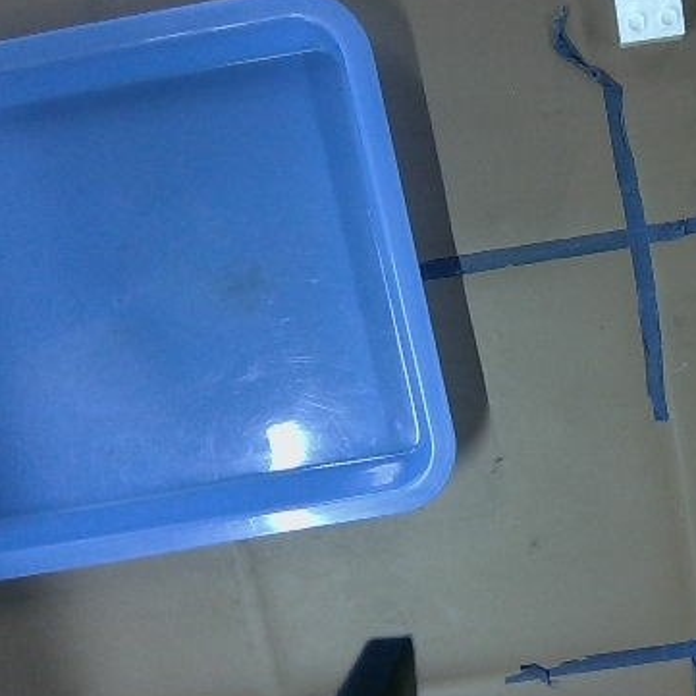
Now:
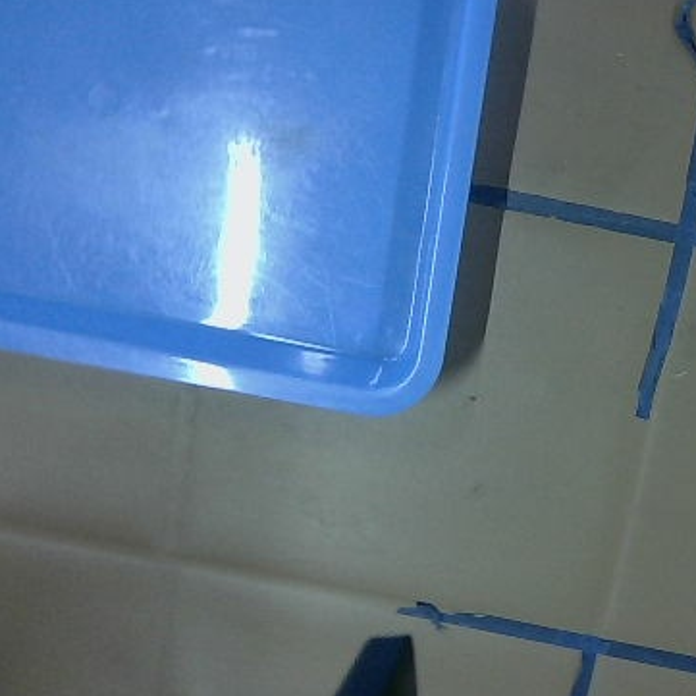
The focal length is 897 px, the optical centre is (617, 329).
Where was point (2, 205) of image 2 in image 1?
[12, 439]
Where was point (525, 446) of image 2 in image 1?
[563, 486]
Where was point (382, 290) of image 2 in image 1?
[378, 390]
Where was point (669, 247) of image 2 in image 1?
[627, 253]
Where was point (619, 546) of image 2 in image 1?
[687, 547]
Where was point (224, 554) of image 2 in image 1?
[327, 685]
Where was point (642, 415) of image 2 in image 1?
[662, 417]
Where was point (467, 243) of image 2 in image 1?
[439, 319]
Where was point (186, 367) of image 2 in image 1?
[226, 526]
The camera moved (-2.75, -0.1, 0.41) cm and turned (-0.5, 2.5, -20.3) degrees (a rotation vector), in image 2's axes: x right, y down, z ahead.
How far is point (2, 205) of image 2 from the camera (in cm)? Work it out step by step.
In image 1: (12, 439)
Lens distortion: small
Without the rotation = (12, 439) rotated by (0.5, -2.5, 20.3) degrees = (-45, 204)
Disparity in x = -45 - 2 = -47 px
Pixels from centre = -45 - 617 = -662 px
Depth = (focal length × move right - pixels from centre × move ahead) / disparity = (897 × (-2.75) - (-662) × 0.41) / (-47) = (-2466.75 - (-271.42)) / (-47) = -2195.33 / (-47) = 46.7 cm
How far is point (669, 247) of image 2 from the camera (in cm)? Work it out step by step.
In image 1: (627, 253)
Lens distortion: small
Without the rotation = (627, 253) rotated by (0.5, -2.5, 20.3) degrees = (616, 247)
Disparity in x = 616 - 669 = -53 px
Pixels from centre = 616 - 617 = -1 px
Depth = (focal length × move right - pixels from centre × move ahead) / disparity = (897 × (-2.75) - (-1) × 0.41) / (-53) = (-2466.75 - (-0.41)) / (-53) = -2466.34 / (-53) = 46.5 cm
